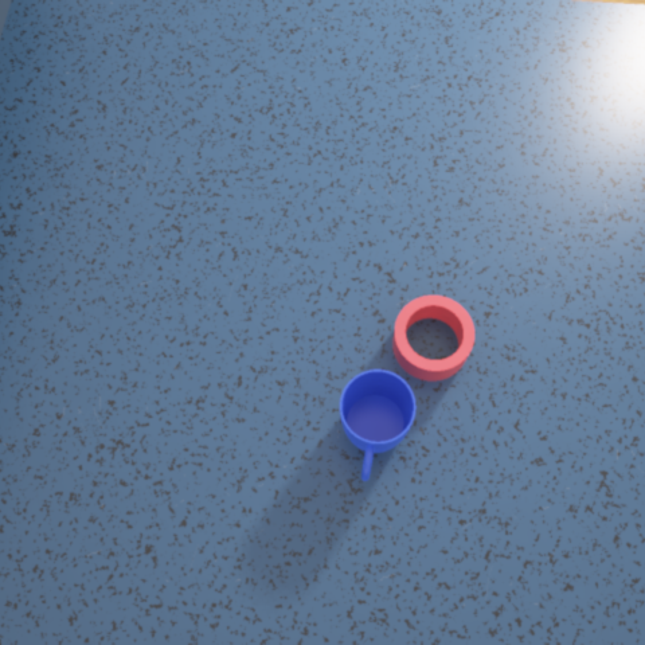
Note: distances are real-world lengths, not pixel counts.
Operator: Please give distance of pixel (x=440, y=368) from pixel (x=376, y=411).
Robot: 10.2 cm
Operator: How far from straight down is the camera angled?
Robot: 20°
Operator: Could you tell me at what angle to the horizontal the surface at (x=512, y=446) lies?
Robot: 0°
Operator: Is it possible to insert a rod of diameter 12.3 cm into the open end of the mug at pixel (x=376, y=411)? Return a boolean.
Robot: false
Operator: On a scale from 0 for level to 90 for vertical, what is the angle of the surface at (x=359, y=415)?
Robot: 0°
